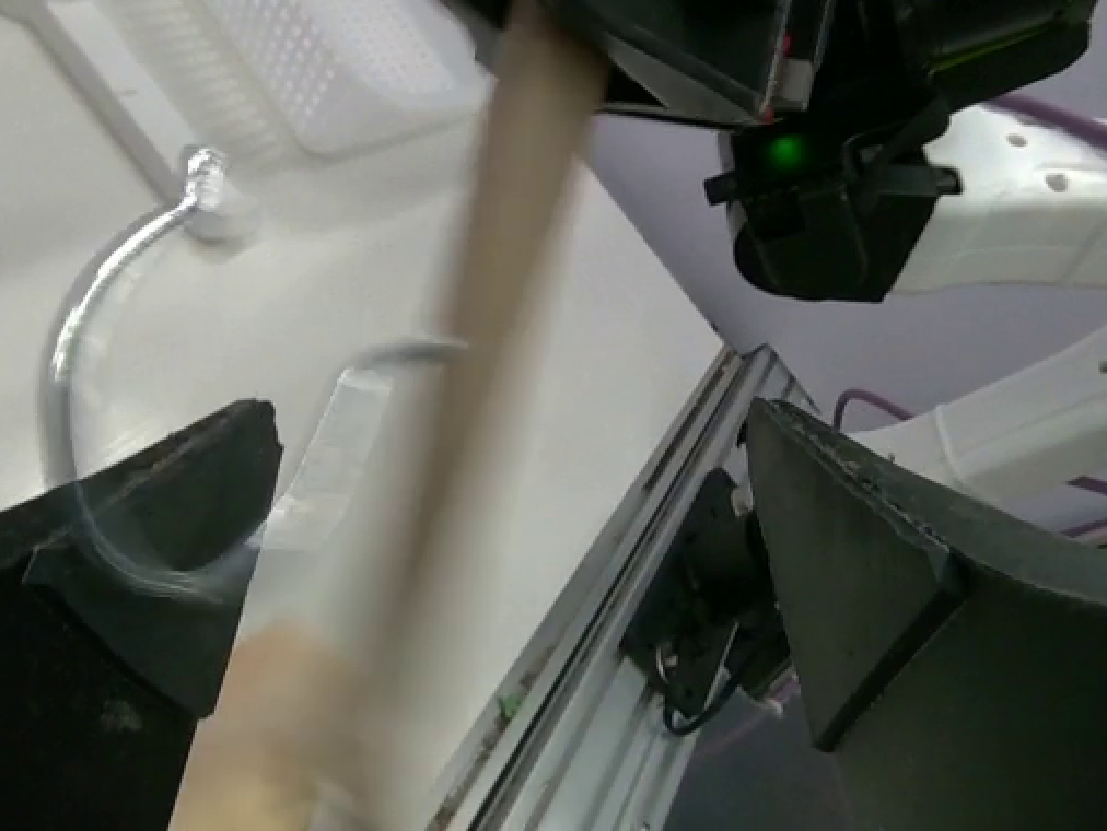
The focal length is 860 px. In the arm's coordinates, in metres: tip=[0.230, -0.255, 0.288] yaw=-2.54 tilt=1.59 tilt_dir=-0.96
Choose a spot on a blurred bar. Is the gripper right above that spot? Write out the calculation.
Blurred bar: at (495, 224)
Spot straight below the gripper: (48, 744)
Gap right in the image ≈ -0.017 m (as if seen from straight overhead; perspective puts the point's pixel right of the landing spot)
Gap up in the image ≈ 0.024 m
Image right, in the arm's axes = (cos(yaw), sin(yaw)) = (cos(-2.54), sin(-2.54)) = (-0.824, -0.566)
Image up, in the arm's axes = (-sin(yaw), cos(yaw)) = (0.566, -0.824)
Move = gap right × image right + gap up × image up = -0.017 × (-0.824, -0.566) + 0.024 × (0.566, -0.824) = (0.028, -0.010) m
Goal = tip + move = (0.230, -0.255) + (0.028, -0.010) = (0.258, -0.265) m
Length of the move = √(0.028² + (-0.010)²) = 0.030 m
Lined up (within 0.02 m)? 0.030 ≥ 0.02, so no
